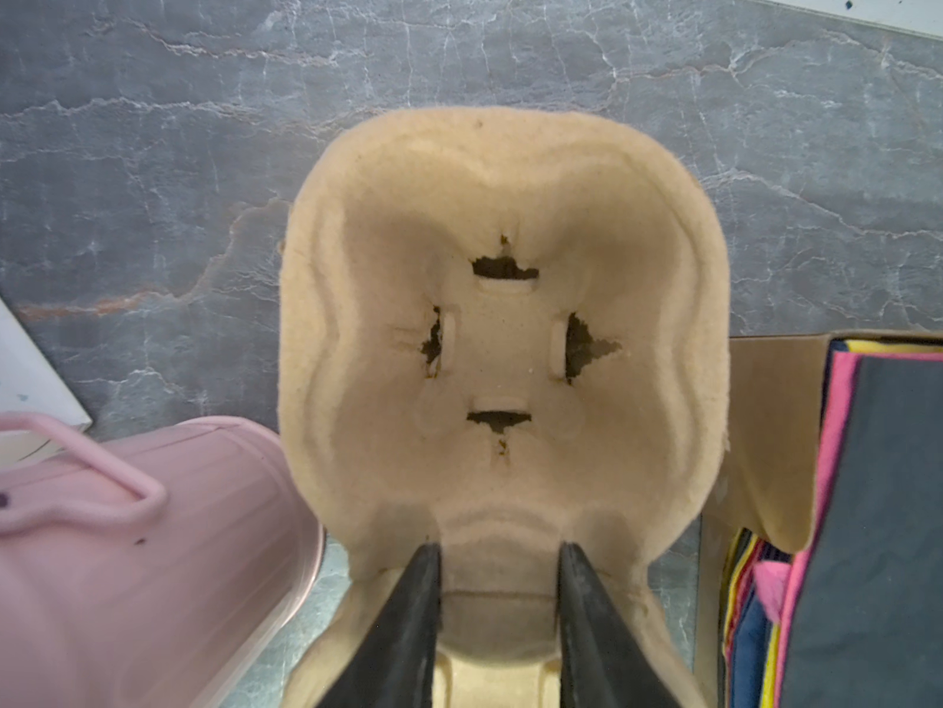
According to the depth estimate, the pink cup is 91 mm from the camera.
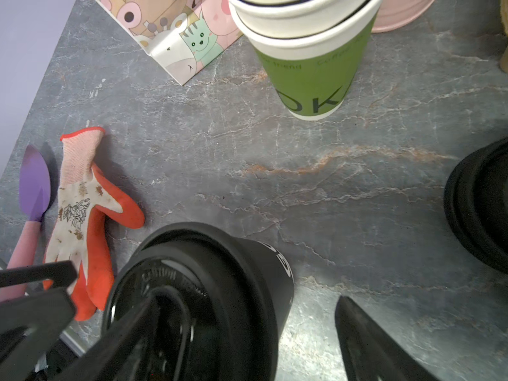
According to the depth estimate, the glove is 258 mm from the camera.
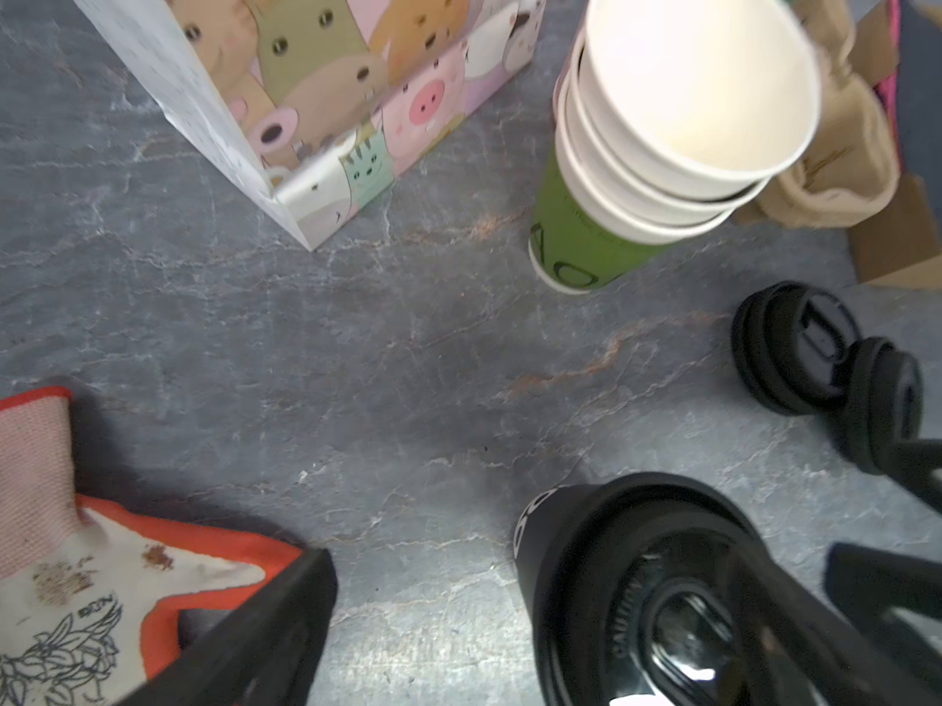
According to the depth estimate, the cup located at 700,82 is 153 mm from the camera.
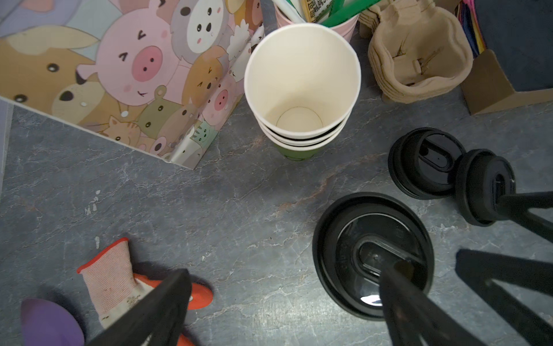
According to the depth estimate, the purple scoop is 260 mm from the camera.
